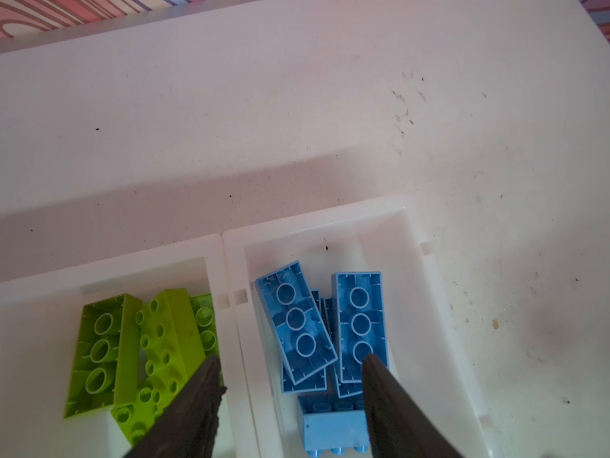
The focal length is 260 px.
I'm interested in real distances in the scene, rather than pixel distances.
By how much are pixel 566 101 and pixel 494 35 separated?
11.0 centimetres

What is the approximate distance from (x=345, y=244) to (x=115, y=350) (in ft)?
0.607

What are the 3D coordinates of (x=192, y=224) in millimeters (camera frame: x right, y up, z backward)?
(-99, 4, -220)

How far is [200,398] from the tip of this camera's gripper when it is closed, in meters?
0.033

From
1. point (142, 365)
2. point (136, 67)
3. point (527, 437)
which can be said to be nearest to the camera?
point (142, 365)

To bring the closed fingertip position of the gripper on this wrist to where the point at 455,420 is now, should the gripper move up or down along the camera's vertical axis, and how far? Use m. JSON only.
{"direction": "down", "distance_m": 0.054}

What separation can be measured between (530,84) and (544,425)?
32.7 cm

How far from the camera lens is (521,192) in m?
0.274

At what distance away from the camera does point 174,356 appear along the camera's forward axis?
0.158 metres

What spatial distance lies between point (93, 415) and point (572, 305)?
402 millimetres

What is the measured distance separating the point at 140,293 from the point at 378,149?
0.785ft

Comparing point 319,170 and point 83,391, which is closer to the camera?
point 83,391

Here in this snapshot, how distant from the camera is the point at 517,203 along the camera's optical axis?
0.888 feet

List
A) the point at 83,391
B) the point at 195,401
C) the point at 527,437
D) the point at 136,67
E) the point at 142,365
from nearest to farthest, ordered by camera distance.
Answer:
the point at 195,401 < the point at 83,391 < the point at 142,365 < the point at 527,437 < the point at 136,67

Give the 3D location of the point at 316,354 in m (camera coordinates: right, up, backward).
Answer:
(0.007, -0.075, -0.167)

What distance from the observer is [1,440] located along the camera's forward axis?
0.360ft

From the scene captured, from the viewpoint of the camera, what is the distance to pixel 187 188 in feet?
0.742

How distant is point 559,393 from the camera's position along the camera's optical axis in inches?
9.18

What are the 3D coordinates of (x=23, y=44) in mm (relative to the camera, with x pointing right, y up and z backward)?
(-294, 179, -248)

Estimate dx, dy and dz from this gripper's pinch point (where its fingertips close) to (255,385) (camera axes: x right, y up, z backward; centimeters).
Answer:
(-1.9, -2.4, -3.4)

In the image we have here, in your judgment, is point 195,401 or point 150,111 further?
point 150,111

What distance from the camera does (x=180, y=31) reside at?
0.262 m

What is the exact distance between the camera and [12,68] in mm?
227

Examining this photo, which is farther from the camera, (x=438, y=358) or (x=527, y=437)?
(x=527, y=437)

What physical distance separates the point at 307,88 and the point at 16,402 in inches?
11.80

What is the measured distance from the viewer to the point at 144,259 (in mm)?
134

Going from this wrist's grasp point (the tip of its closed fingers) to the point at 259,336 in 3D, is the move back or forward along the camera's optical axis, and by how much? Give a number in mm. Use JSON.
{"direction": "forward", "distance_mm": 39}
